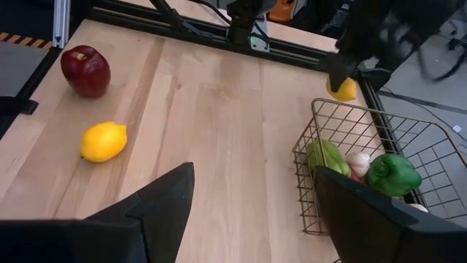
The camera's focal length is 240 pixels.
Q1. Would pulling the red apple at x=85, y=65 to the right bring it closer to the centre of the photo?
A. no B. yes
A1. B

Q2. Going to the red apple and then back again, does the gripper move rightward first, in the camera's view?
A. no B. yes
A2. A

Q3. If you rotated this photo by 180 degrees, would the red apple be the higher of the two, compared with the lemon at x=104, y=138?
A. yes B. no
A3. B

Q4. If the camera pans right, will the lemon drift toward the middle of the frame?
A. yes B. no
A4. B

